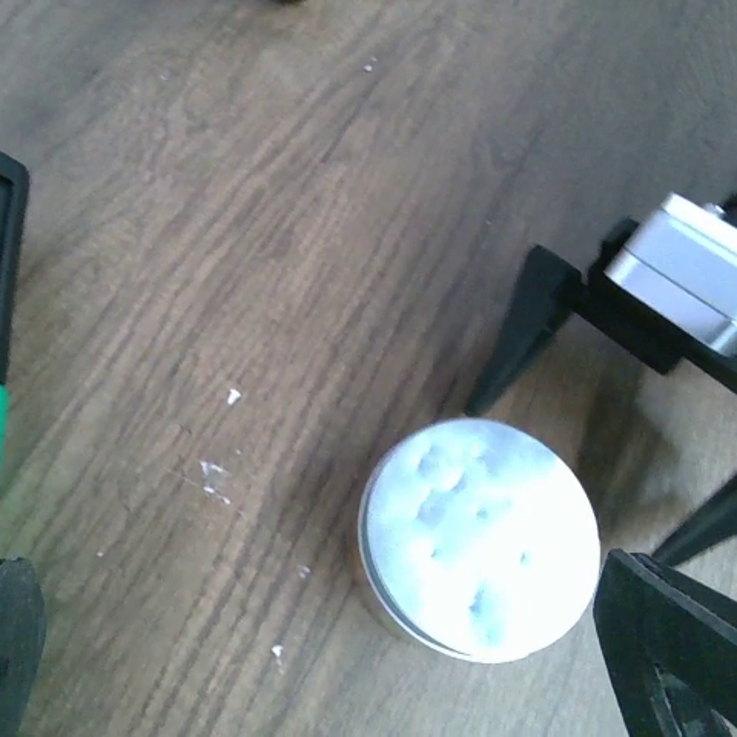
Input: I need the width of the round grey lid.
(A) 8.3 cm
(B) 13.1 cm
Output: A
